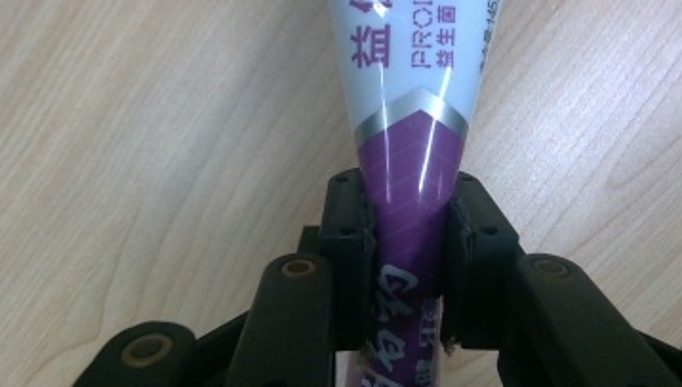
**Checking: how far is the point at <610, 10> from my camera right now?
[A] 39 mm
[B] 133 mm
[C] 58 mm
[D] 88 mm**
B

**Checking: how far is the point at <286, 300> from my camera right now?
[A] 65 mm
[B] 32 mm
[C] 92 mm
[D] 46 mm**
A

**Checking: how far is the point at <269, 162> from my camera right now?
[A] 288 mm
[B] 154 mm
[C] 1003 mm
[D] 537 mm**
B

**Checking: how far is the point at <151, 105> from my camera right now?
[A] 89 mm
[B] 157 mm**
B

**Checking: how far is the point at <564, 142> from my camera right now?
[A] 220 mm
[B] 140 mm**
B

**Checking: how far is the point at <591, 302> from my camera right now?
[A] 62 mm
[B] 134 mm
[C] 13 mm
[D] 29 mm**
A

